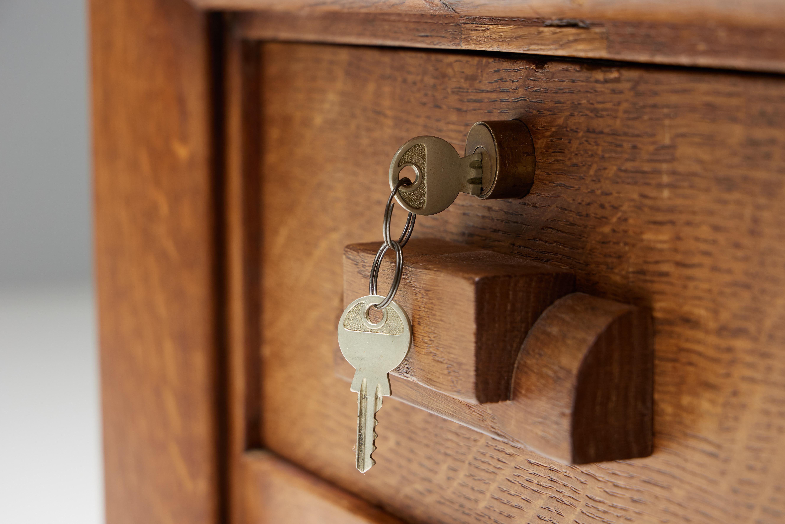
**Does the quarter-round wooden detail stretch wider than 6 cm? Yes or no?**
No.

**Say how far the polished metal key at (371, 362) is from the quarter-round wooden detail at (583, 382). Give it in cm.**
6.8 cm.

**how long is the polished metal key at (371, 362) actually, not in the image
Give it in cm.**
5.2 cm.

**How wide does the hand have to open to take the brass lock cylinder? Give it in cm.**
2.0 cm.

